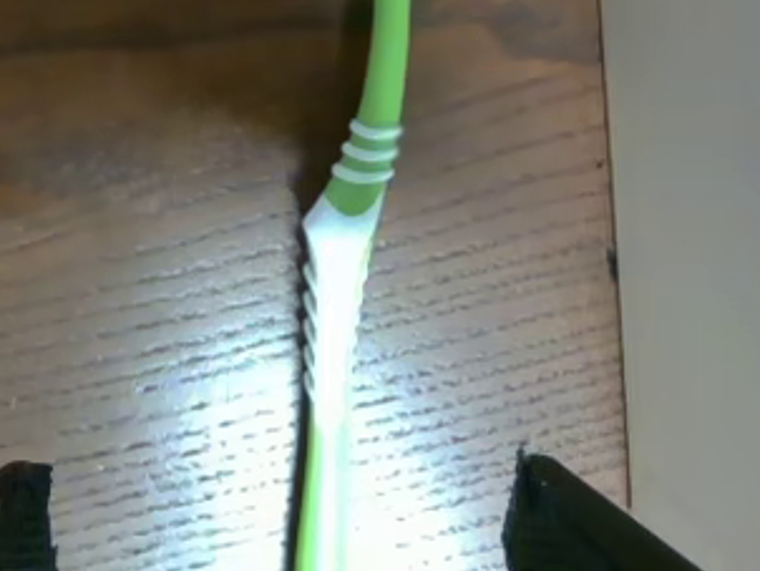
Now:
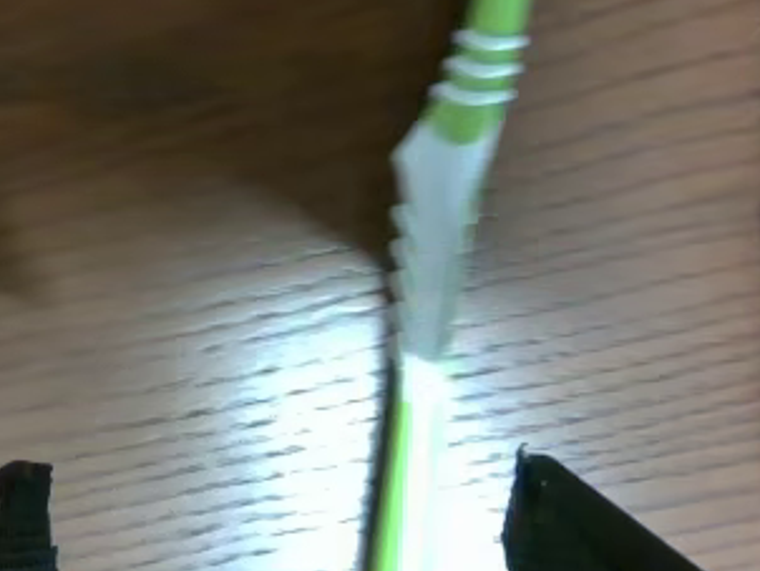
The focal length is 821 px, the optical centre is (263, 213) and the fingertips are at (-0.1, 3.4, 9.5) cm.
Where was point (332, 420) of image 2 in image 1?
[256, 446]
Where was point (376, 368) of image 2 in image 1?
[292, 400]
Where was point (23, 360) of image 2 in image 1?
out of view
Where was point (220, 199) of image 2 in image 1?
[155, 261]
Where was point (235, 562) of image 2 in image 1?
out of view
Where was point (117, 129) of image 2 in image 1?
[68, 204]
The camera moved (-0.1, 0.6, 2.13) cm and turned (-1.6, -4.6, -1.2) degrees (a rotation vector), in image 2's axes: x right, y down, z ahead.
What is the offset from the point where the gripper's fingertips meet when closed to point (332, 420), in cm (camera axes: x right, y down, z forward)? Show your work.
In image 1: (256, 446)
Lens distortion: small
Corrected for the turn = (256, 446) rotated by (1.6, 4.6, 1.2) degrees = (317, 422)
Disparity in x = 317 − 332 = -15 px
Pixels from centre = 317 − 263 = 54 px
Depth = (focal length × move right − pixels from centre × move ahead) ÷ disparity = (821 × (-0.1) − 54 × 2.13) ÷ (-15) = (-82.1 − 115.02) ÷ (-15) = -197.12 ÷ (-15) = 13.1 cm
Right of the camera = (x − centre x) × depth ÷ focal length = (332 − 263) × 13.1 ÷ 821 = 1.1 cm
Down from the camera = (y − centre y) × depth ÷ focal length = (420 − 213) × 13.1 ÷ 821 = 3.3 cm
Offset = (right, down, depth) − fingertips = (1.1, 3.3, 13.1) − (-0.1, 3.4, 9.5) = (1.2, -0.1, 3.6) cm
Would the fingertips close on that exact spot? no
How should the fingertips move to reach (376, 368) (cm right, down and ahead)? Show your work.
In image 1: (292, 400)
Lens distortion: small
Corrected for the turn = (292, 400) rotated by (1.6, 4.6, 1.2) degrees = (354, 378)
Disparity in x = 354 − 376 = -22 px
Pixels from centre = 354 − 263 = 91 px
Depth = (focal length × move right − pixels from centre × move ahead) ÷ disparity = (821 × (-0.1) − 91 × 2.13) ÷ (-22) = (-82.1 − 193.83) ÷ (-22) = -275.93 ÷ (-22) = 12.5 cm
Right of the camera = (x − centre x) × depth ÷ focal length = (376 − 263) × 12.5 ÷ 821 = 1.7 cm
Down from the camera = (y − centre y) × depth ÷ focal length = (368 − 213) × 12.5 ÷ 821 = 2.4 cm
Offset = (right, down, depth) − fingertips = (1.7, 2.4, 12.5) − (-0.1, 3.4, 9.5) = (1.8, -1.0, 3.0) cm
Would the fingertips close on that exact spot? no
